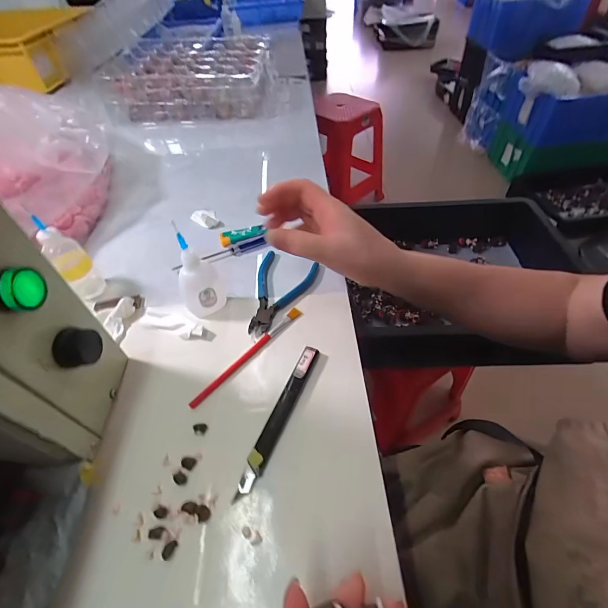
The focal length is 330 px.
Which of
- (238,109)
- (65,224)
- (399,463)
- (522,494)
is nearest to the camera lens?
(522,494)

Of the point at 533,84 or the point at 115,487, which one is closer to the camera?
the point at 115,487

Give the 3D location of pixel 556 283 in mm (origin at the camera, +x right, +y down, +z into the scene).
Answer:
(253, -21, 329)

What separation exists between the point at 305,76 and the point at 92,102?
21.91 inches

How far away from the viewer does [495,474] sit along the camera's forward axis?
0.34 meters

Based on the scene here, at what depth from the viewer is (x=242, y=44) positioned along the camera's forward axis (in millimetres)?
776

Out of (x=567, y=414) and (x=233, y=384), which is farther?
(x=567, y=414)

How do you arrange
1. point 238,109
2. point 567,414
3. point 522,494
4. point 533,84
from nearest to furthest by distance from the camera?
point 522,494
point 238,109
point 567,414
point 533,84

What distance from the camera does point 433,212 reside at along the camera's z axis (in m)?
0.81

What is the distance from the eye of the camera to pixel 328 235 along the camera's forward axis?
0.29 m

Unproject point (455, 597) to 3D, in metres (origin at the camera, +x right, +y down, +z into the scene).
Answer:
(0.126, 0.245, 0.274)

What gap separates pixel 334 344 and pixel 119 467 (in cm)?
21.7

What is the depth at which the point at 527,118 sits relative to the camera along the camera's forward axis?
5.519ft

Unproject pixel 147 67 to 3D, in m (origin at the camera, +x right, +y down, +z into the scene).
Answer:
(-0.350, -0.532, 0.737)

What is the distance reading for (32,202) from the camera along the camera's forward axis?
1.411 feet

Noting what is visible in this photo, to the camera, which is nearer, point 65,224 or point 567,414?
point 65,224

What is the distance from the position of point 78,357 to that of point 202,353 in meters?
0.11

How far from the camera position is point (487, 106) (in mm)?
1923

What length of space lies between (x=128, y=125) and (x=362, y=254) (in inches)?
27.83

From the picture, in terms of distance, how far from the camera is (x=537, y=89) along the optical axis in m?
1.55

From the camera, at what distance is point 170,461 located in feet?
0.88

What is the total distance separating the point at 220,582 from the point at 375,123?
1.65 meters

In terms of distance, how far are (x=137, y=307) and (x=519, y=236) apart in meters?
0.89
